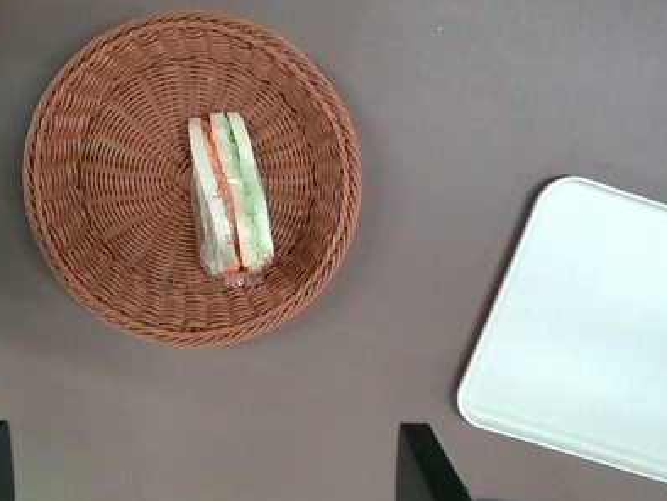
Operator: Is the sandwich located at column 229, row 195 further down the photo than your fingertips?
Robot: No.
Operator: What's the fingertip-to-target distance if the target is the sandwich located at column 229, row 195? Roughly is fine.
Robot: The gap is 37 centimetres.
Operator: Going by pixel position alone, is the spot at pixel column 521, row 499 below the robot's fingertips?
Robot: Yes.
